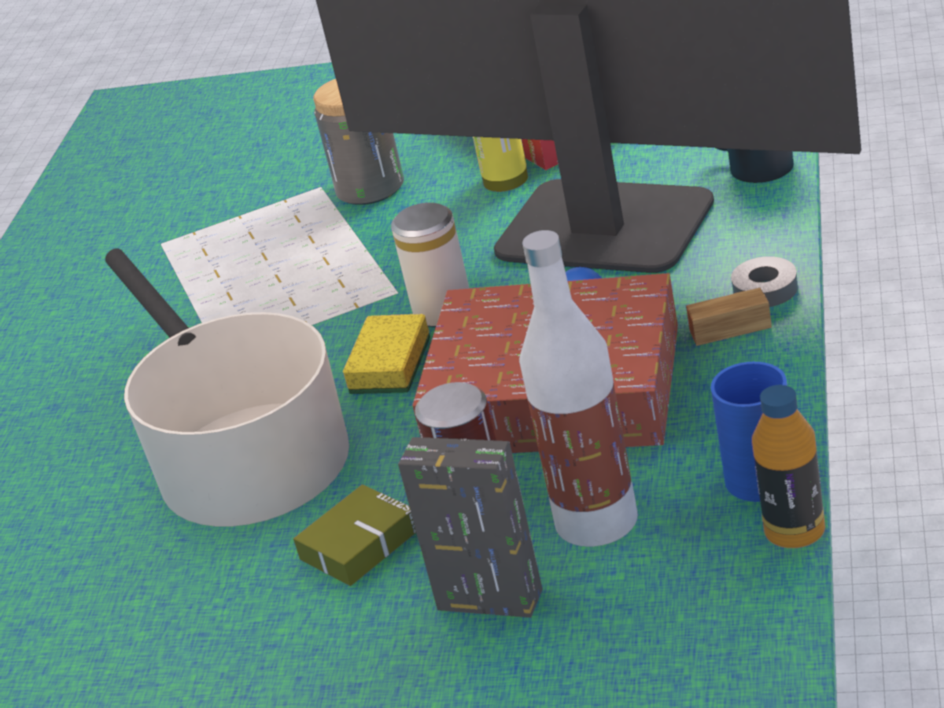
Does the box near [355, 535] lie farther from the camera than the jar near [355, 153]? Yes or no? No.
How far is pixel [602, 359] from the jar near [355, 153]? 73 cm.
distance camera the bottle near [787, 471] 159 cm.
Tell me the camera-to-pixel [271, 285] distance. 218 cm.
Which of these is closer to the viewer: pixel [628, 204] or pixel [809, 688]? Pixel [809, 688].
